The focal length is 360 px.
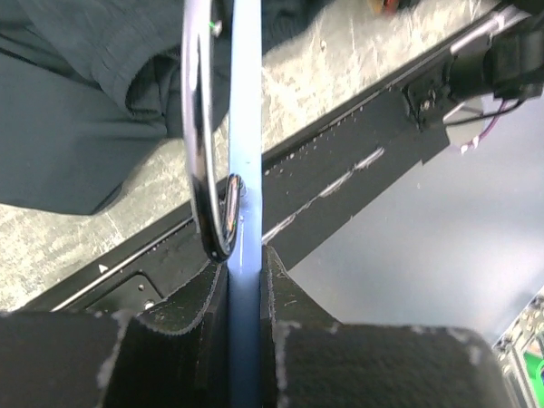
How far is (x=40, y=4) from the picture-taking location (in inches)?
9.75

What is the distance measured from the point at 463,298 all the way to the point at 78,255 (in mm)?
575

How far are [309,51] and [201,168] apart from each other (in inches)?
16.21

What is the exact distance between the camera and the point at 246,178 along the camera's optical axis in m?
0.115

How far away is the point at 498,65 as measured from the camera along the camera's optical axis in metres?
0.434

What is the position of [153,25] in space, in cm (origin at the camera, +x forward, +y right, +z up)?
(28.4, -9.5, 14.4)

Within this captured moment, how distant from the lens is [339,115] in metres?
0.455

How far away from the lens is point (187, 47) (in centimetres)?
6.0

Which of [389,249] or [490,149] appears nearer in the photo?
[389,249]

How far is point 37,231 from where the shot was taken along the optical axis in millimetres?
317

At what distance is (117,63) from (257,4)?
0.536 feet

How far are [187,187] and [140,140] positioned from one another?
0.251 ft

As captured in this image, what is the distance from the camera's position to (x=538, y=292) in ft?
2.251

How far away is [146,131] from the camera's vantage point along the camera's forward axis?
0.316 metres

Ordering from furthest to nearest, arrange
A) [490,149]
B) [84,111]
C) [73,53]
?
[490,149] → [84,111] → [73,53]

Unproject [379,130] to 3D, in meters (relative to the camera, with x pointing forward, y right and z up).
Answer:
(0.482, 0.144, 0.099)

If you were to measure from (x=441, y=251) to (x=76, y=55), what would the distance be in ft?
1.756

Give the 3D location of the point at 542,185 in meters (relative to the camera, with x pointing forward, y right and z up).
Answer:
(0.666, 0.505, 0.035)

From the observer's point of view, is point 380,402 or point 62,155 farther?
point 62,155

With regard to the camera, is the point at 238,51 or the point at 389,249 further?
the point at 389,249

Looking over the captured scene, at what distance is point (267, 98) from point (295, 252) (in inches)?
7.29

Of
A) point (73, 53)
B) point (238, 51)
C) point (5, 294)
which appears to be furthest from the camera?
point (5, 294)

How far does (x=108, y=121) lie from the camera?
0.292 meters
